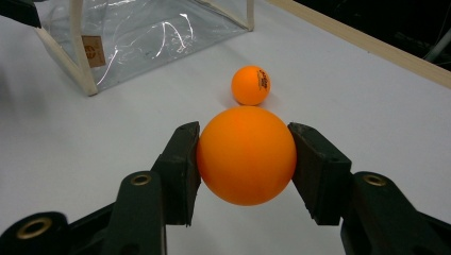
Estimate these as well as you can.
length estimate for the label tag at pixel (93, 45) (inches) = 1
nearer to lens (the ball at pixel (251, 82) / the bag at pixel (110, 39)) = ball
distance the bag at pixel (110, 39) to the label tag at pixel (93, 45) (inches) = 4
